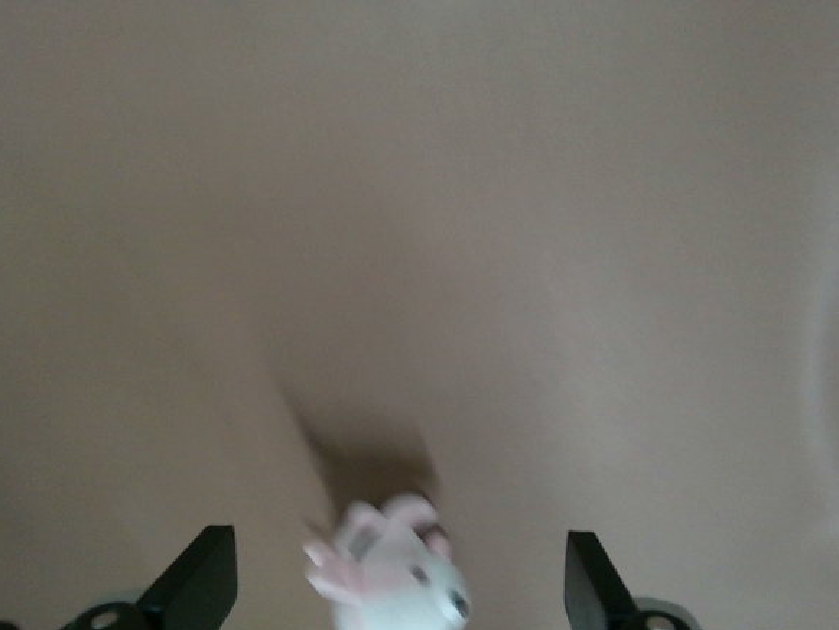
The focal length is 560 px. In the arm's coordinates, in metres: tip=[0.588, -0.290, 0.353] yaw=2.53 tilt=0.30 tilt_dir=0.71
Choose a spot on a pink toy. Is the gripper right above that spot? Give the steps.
Pink toy: at (394, 588)
Where the gripper would land: (453, 277)
Error right in the image: about -0.049 m
Error up in the image: about -0.259 m
Image right, in the arm's axes = (cos(yaw), sin(yaw)) = (cos(2.53), sin(2.53)) = (-0.819, 0.574)
Image up, in the arm's axes = (-sin(yaw), cos(yaw)) = (-0.574, -0.819)
Move = error right * image right + error up * image up = -0.049 * (-0.819, 0.574) + (-0.259) * (-0.574, -0.819) = (0.189, 0.184) m
Goal = tip + move = (0.588, -0.290) + (0.189, 0.184) = (0.777, -0.106) m
Length of the move = sqrt(0.189^2 + 0.184^2) = 0.264 m
Lined up (within 0.02 m)? 0.264 >= 0.02, so no
